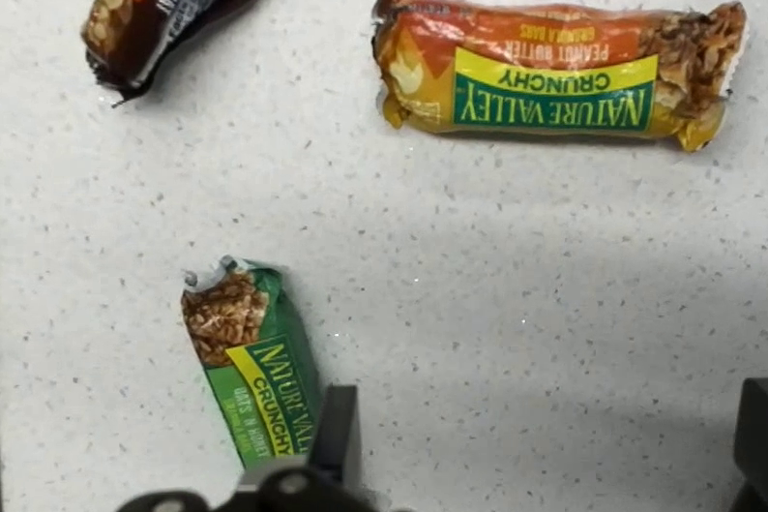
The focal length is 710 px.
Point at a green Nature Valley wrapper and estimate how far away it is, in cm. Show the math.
Location: (240, 316)
Edge pixels: (208, 379), (305, 338)
Size in the image = sqrt((305 - 208)**2 + (379 - 338)**2) = 105 px
Actual size ~ 4.2 cm
Distance from the camera = focal length * actual size / size in the image = 710 * 4.2 / 105 = 28.4 cm
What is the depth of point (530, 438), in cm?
31.2
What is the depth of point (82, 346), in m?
0.310
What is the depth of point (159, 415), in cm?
32.0
